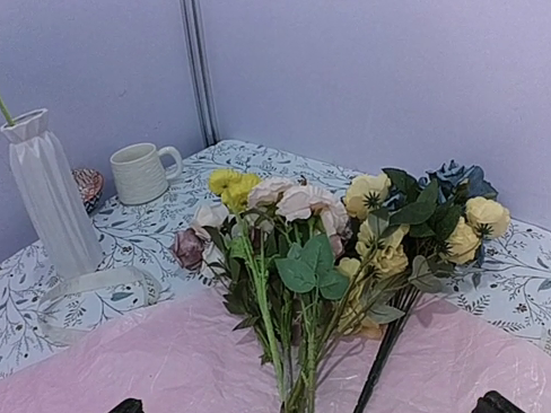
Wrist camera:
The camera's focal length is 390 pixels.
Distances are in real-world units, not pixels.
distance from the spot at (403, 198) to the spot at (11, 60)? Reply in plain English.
Approximately 688 mm.
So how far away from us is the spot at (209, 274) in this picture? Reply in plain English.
Looks like 469 mm.
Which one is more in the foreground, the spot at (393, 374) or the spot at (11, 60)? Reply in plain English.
The spot at (393, 374) sits closer.
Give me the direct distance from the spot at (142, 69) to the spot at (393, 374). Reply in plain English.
That's roughly 740 mm.
